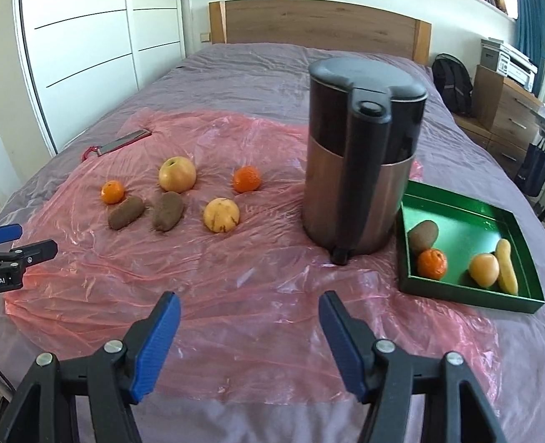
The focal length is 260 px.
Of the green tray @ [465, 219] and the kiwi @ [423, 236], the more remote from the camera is the green tray.
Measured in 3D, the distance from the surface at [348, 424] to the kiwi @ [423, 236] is 256 millimeters.
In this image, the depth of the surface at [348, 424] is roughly 180 millimeters.
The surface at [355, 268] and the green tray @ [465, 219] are 283 millimeters apart.
